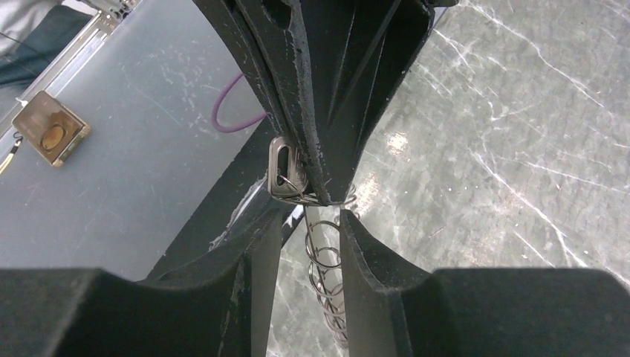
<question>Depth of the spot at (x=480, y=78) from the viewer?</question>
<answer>about 37.1 centimetres</answer>
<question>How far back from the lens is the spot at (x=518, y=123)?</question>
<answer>about 34.2 centimetres</answer>
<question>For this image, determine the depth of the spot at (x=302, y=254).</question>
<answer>about 34.9 centimetres</answer>
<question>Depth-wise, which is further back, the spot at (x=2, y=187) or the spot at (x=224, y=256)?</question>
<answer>the spot at (x=2, y=187)</answer>
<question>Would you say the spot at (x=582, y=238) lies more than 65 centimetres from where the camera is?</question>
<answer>no</answer>
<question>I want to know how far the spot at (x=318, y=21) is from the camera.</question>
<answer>about 9.2 centimetres</answer>
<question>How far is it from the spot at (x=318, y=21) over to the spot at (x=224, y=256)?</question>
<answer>about 7.2 centimetres</answer>
